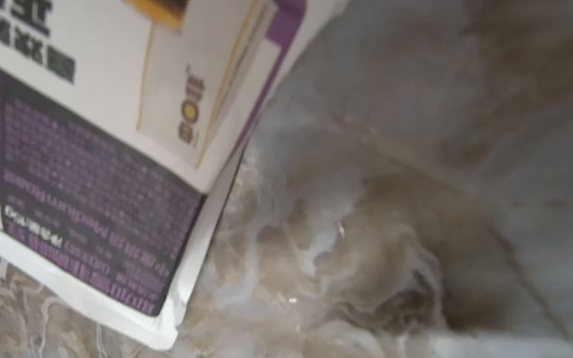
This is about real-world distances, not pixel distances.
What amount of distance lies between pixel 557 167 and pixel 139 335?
0.12 m

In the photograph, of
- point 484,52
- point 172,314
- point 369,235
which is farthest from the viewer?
point 172,314

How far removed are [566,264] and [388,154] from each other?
39 mm

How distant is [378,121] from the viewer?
0.08m

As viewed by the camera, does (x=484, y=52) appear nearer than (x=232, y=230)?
Yes

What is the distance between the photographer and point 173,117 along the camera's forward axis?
0.261ft

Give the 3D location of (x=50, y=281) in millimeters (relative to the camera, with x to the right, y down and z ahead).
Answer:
(-77, 31, 118)

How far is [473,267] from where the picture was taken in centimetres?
9.0

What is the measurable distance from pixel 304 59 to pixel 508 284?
61 millimetres

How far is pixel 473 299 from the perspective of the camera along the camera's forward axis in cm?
9.4

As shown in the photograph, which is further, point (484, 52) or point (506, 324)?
point (506, 324)

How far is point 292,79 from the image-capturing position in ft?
0.26

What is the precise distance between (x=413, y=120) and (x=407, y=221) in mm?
21

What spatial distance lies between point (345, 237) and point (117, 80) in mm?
58

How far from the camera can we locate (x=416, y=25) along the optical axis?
0.231ft

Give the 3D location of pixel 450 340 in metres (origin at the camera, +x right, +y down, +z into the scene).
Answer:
(0.039, 0.037, 0.102)

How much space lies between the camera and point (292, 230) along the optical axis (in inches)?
3.82

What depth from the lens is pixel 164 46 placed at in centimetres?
7.3

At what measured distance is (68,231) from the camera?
103 millimetres

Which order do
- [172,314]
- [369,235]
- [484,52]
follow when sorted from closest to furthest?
[484,52] < [369,235] < [172,314]

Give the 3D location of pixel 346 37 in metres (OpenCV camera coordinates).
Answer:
(0.010, -0.022, 0.074)

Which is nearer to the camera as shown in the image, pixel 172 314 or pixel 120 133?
pixel 120 133

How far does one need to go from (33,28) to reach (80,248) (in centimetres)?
5.6
